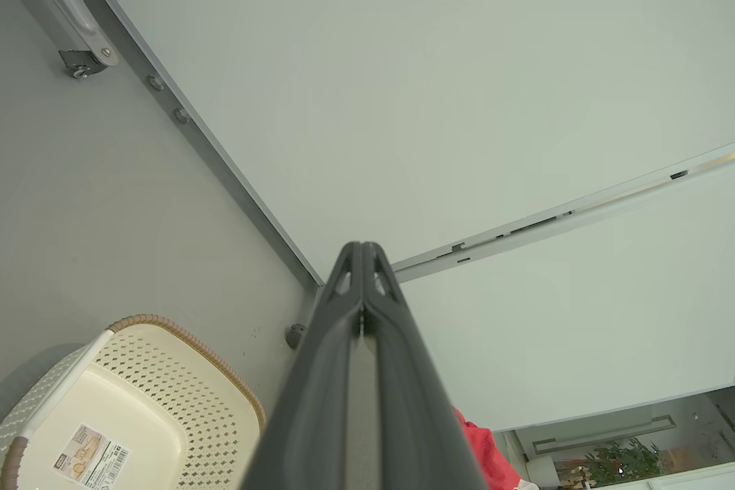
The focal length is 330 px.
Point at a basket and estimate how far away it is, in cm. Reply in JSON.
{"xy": [215, 408], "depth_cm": 53.2}
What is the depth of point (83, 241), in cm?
51.7
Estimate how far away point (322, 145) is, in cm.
78.0
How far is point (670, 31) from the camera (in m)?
0.589
